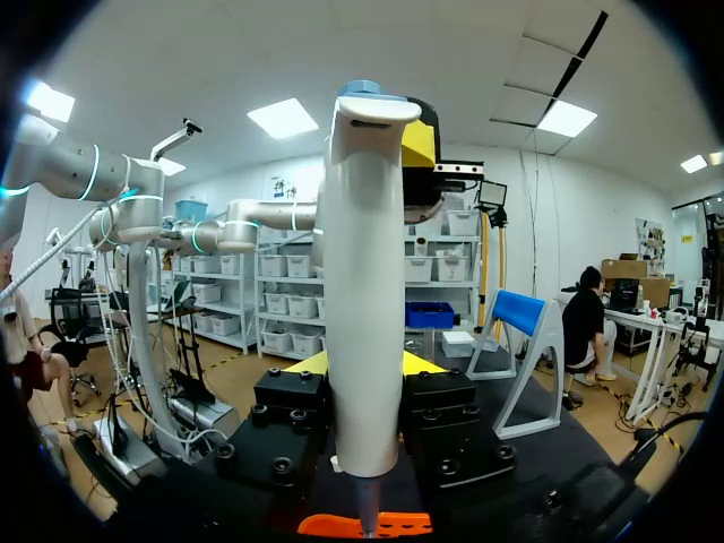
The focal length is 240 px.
What's the range from the camera to the surface at (242, 295)? -> about 2.51 metres
camera to the surface at (419, 318) distance pls -> about 2.06 metres
whether the surface at (302, 249) is farther from the viewer than the surface at (491, 333)
Answer yes or no. -> yes
What's the depth of the surface at (276, 171) in this frame? -> about 3.08 metres
Give me the range from the camera to the surface at (524, 303). -> about 0.41 metres
How far is the surface at (263, 355) from where the picture was taken? -> about 2.52 metres
